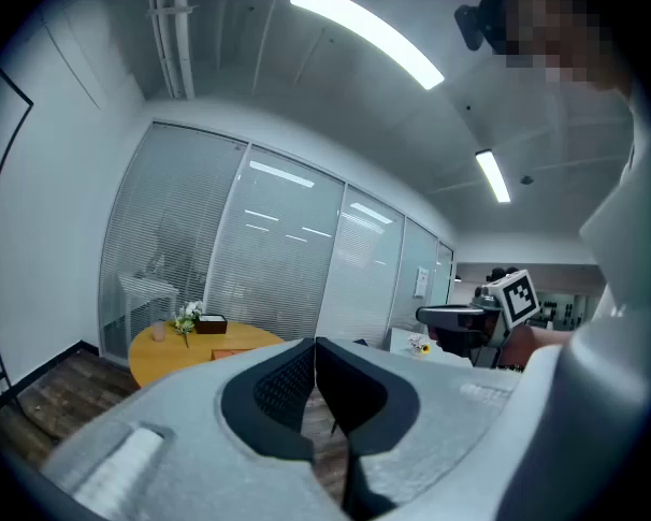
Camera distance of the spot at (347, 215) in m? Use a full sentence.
The depth of the spot at (347, 215) is 1.79m.
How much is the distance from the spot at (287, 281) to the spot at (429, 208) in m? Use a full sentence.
The actual distance between the spot at (287, 281) and the spot at (429, 208) is close to 2.76m.
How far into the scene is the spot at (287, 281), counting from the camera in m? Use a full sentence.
Measured from the camera, the spot at (287, 281) is 1.51m away.
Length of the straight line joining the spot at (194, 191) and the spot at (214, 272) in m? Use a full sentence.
In the real scene, the spot at (194, 191) and the spot at (214, 272) are separated by 0.73m, point to point.
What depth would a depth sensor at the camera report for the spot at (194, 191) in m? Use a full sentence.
The distance between the lens and the spot at (194, 191) is 1.09m.
